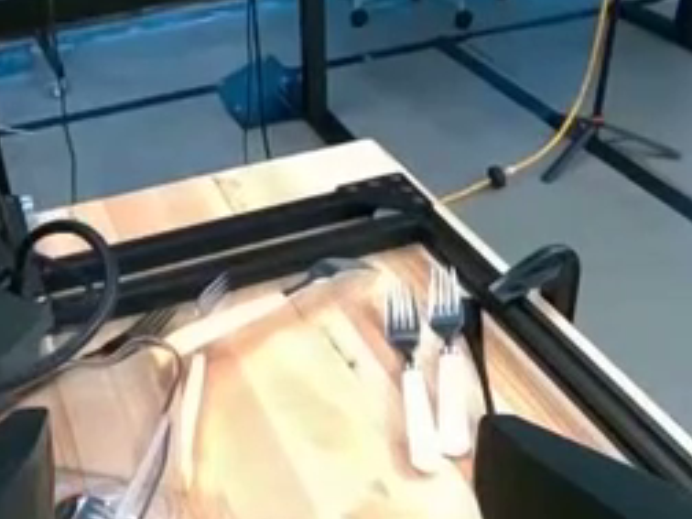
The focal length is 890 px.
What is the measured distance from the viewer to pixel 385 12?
3687 mm

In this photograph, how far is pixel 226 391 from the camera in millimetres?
594

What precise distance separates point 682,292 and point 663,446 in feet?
5.66

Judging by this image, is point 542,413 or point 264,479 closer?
point 264,479

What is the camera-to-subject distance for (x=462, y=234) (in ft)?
2.38

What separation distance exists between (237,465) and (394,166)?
1.221ft

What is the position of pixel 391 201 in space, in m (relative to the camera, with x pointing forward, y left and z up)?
(0.761, -0.034, 0.048)

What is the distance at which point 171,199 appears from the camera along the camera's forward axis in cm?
79.8

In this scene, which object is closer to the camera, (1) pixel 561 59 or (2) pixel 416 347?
(2) pixel 416 347

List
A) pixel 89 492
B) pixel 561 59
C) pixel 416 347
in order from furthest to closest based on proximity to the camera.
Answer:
pixel 561 59
pixel 416 347
pixel 89 492

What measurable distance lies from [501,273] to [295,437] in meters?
0.21

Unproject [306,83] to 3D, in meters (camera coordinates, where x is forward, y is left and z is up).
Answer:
(2.825, 0.134, 0.549)

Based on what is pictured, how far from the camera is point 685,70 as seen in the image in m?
3.22

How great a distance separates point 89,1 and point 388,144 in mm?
1875

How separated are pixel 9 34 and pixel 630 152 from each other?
2.15m

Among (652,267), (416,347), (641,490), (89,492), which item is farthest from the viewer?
(652,267)

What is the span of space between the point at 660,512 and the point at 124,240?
694 mm

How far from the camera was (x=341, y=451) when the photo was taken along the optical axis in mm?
551

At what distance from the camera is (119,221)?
76.7 centimetres

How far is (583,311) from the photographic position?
2097mm

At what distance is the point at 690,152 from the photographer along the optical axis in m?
2.73

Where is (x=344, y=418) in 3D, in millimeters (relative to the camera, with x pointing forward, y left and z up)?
(576, 3, -102)
